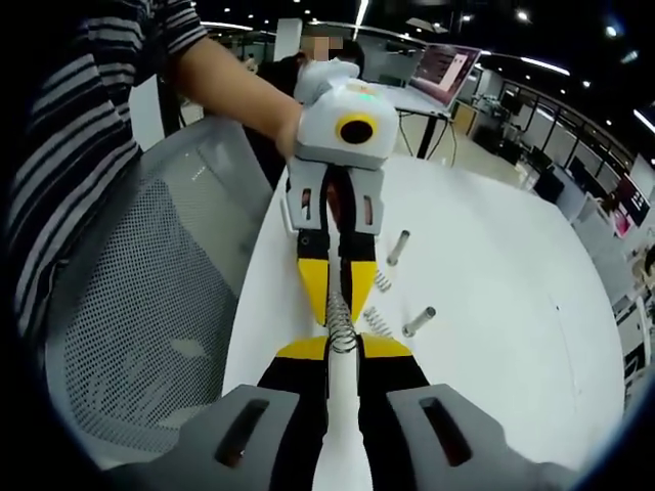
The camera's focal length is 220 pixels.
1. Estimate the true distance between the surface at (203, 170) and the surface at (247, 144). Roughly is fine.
108 mm
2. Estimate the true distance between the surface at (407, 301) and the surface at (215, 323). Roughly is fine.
243 mm
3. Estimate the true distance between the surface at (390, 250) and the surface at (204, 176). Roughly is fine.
285 mm
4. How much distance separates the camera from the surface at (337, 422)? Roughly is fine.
155 mm
